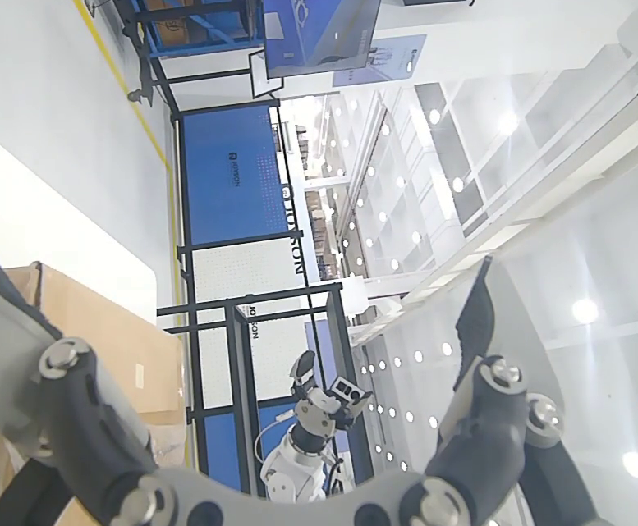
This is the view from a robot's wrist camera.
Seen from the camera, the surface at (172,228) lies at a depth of 3.25 meters.
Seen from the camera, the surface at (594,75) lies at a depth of 4.39 meters.
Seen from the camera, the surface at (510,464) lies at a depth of 0.07 meters.
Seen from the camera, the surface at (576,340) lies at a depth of 4.97 meters.
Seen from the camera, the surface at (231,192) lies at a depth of 3.56 meters.
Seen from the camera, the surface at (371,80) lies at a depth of 3.94 meters.
